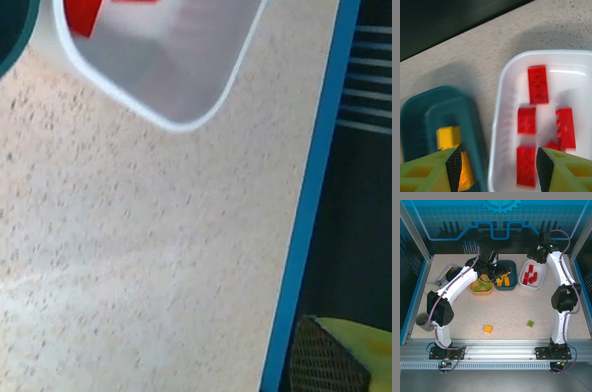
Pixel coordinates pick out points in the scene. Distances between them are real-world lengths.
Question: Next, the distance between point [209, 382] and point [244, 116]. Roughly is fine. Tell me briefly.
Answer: About 0.27 meters apart.

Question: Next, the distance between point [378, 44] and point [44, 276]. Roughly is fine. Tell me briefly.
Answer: About 0.47 meters apart.

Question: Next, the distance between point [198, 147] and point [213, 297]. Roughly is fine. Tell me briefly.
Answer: About 0.16 meters apart.

